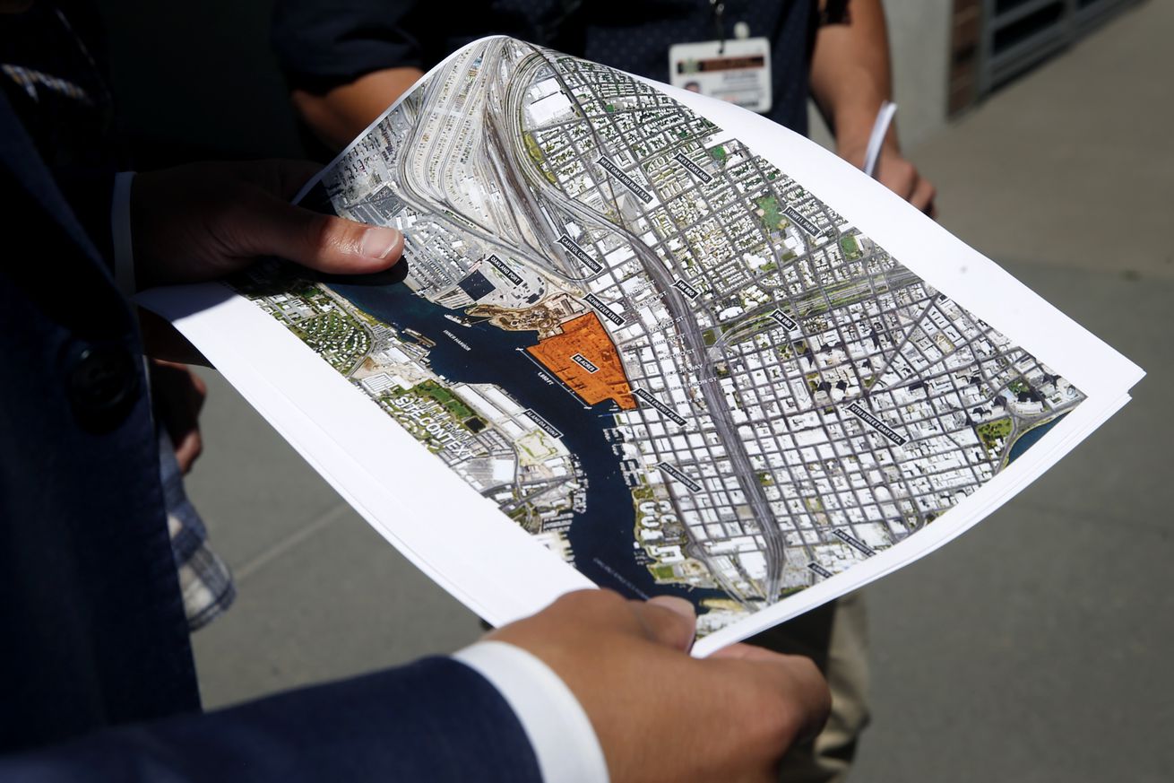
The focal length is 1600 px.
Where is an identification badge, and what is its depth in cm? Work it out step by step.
Pixel: (724, 71)
Edges: (669, 59), (769, 79)
Size in the image = sqrt((769 - 669)**2 + (79 - 59)**2) = 102 px
Actual size ~ 7.2 cm
Depth = focal length * actual size / size in the image = 1600 * 7.2 / 102 = 112.9 cm
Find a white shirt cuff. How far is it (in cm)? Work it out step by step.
Pixel: (122, 234)
Edges: (120, 172), (127, 298)
Size in the image = sqrt((127 - 120)**2 + (298 - 172)**2) = 126 px
Actual size ~ 6.7 cm
Depth = focal length * actual size / size in the image = 1600 * 6.7 / 126 = 85.1 cm
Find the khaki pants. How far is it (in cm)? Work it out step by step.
Pixel: (843, 677)
Edges: (826, 781), (832, 602)
Size in the image = sqrt((832 - 826)**2 + (781 - 602)**2) = 179 px
Actual size ~ 14.5 cm
Depth = focal length * actual size / size in the image = 1600 * 14.5 / 179 = 129.6 cm
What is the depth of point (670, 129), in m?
0.891
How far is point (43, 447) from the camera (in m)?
0.721
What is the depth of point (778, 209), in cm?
87.3
